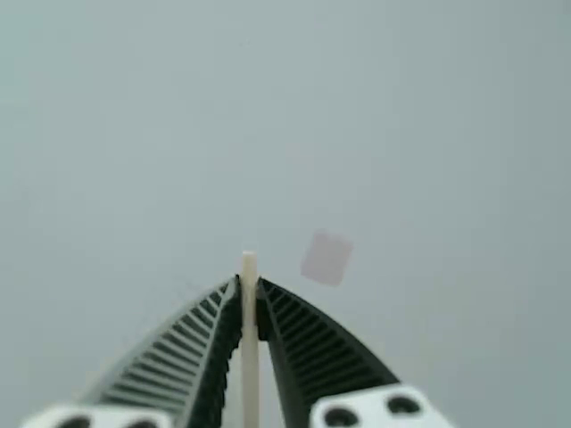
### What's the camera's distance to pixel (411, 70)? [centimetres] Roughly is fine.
52 centimetres

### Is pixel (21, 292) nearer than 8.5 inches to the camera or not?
no

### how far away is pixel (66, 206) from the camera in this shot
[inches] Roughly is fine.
18 inches

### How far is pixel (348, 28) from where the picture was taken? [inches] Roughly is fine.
19 inches

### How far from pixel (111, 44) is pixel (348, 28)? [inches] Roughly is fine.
11 inches

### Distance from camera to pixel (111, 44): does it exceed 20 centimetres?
yes

